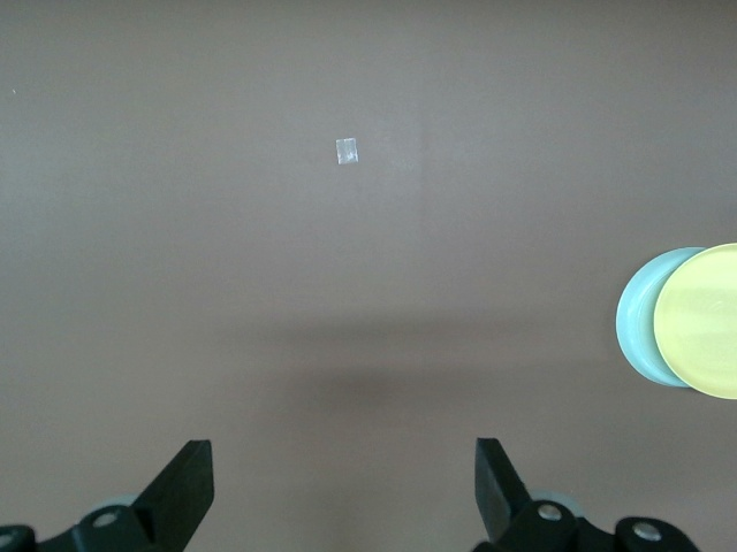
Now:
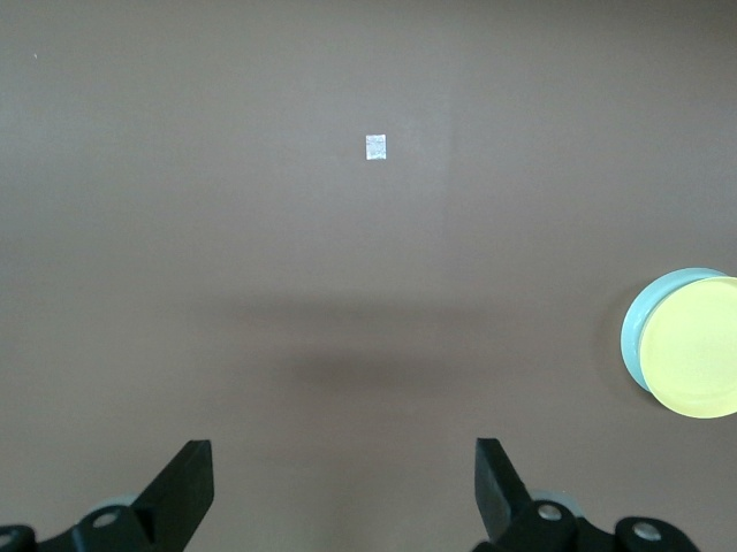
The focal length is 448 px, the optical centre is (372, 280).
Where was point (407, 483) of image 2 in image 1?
[408, 491]
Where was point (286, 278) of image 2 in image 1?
[268, 289]
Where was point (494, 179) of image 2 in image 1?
[469, 173]
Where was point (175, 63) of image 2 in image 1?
[146, 87]
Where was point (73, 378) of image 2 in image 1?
[69, 403]
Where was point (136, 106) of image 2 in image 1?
[112, 131]
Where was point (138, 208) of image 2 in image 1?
[121, 231]
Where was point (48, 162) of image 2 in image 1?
[33, 193]
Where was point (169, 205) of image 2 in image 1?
[150, 225]
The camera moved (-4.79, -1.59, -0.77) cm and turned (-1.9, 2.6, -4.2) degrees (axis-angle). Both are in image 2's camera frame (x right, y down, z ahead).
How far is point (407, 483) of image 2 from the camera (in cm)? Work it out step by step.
Match in image 1: (408, 491)
Lens distortion: small
With the camera's turn undone = (408, 491) rotated by (1.9, -2.6, 4.2) degrees = (372, 474)
Disparity in x = 372 - 407 = -35 px
Pixels from centre = 372 - 372 = 0 px
Depth = (focal length · move right - pixels from centre · move ahead) / disparity = (448 · (-4.79) - 0 · (-0.77)) / (-35) = (-2145.92 - 0) / (-35) = -2145.92 / (-35) = 61.3 cm
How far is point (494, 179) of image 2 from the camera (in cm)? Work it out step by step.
Match in image 1: (469, 173)
Lens distortion: small
With the camera's turn undone = (469, 173) rotated by (1.9, -2.6, 4.2) degrees = (457, 165)
Disparity in x = 457 - 494 = -37 px
Pixels from centre = 457 - 372 = 85 px
Depth = (focal length · move right - pixels from centre · move ahead) / disparity = (448 · (-4.79) - 85 · (-0.77)) / (-37) = (-2145.92 - (-65.45)) / (-37) = -2080.47 / (-37) = 56.2 cm
